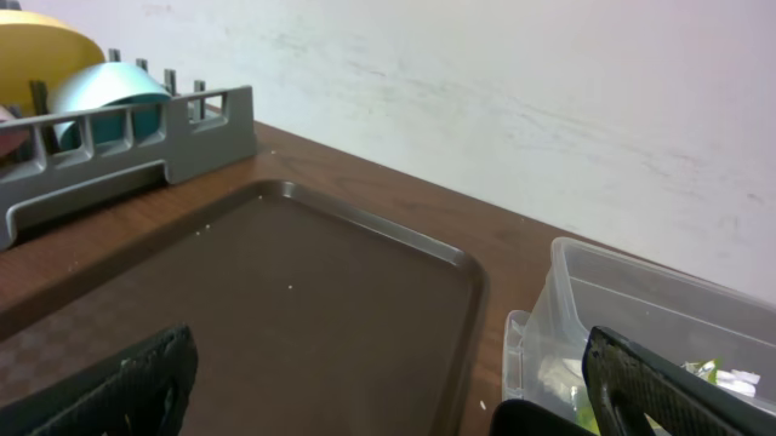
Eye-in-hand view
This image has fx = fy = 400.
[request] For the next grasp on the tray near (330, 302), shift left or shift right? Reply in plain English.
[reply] With the gripper as reference, the tray near (330, 302) sits to the left.
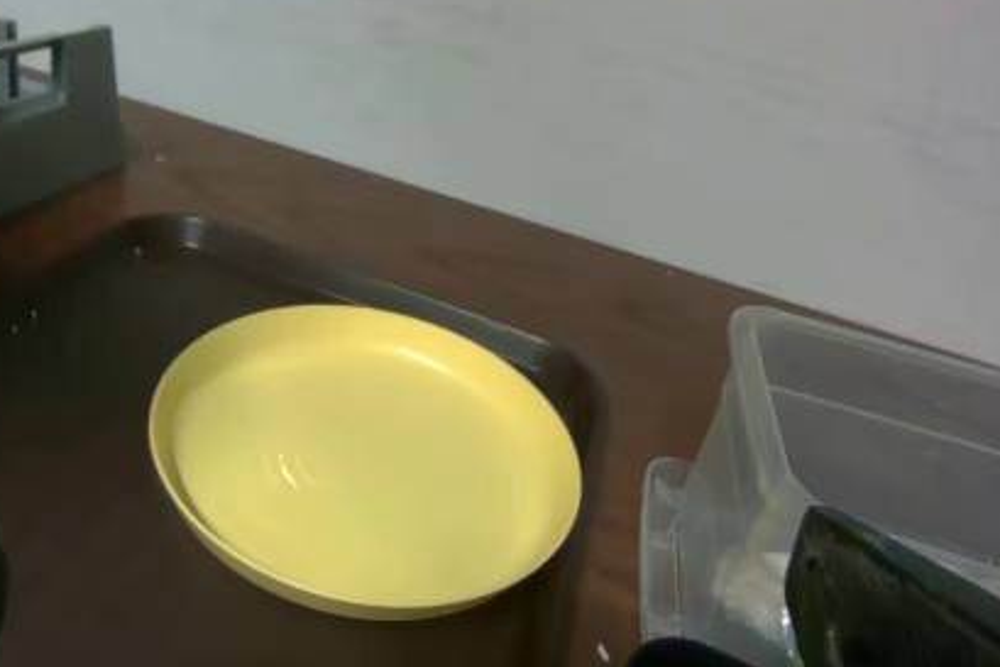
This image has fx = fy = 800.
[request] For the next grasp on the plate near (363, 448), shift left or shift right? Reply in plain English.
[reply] With the gripper as reference, the plate near (363, 448) sits to the left.
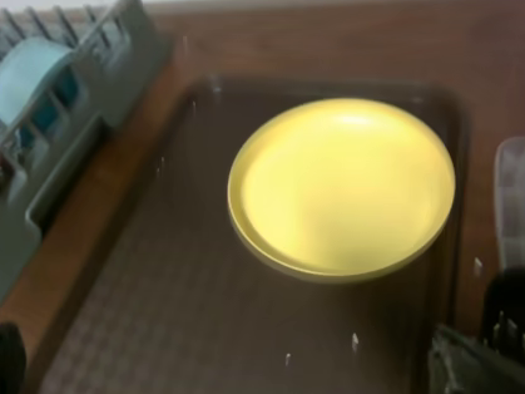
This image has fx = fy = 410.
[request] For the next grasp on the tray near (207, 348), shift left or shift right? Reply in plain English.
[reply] With the gripper as reference, the tray near (207, 348) sits to the left.
